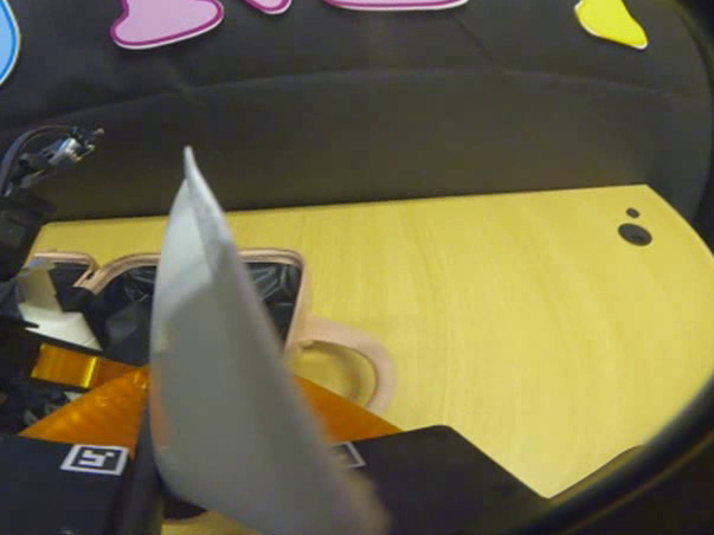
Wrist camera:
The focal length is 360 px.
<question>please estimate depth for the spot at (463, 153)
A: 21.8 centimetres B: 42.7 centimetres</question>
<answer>B</answer>
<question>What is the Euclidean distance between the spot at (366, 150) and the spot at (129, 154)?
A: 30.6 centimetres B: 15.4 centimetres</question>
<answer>A</answer>
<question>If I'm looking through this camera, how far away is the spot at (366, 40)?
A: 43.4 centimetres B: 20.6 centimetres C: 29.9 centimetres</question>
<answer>C</answer>
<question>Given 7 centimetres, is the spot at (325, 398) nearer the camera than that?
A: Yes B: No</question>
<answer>B</answer>
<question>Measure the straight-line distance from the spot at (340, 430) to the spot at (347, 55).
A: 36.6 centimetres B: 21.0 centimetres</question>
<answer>A</answer>
